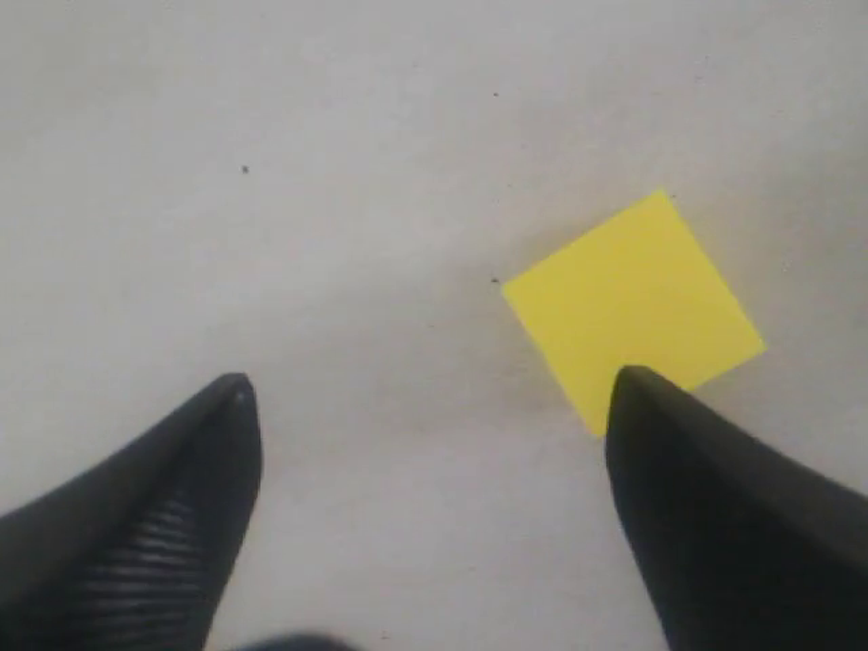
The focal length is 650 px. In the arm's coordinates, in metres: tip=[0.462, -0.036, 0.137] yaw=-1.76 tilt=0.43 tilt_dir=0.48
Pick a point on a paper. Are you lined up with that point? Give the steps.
Paper: pixel (631, 294)
Spot straight below the gripper: (521, 355)
Error right in the image ≈ 0.042 m
Error up in the image ≈ 0.029 m
Image right, in the arm's axes = (cos(yaw), sin(yaw)) = (cos(-1.76), sin(-1.76)) = (-0.188, -0.982)
Image up, in the arm's axes = (-sin(yaw), cos(yaw)) = (0.982, -0.188)
Move = error right * image right + error up * image up = 0.042 * (-0.188, -0.982) + 0.029 * (0.982, -0.188) = (0.021, -0.047) m
New position = tip + move = (0.462, -0.036) + (0.021, -0.047) = (0.483, -0.083) m
Length of the move = sqrt(0.021^2 + (-0.047)^2) = 0.051 m
Lined up (within 0.02 m)? 0.051 >= 0.02, so no
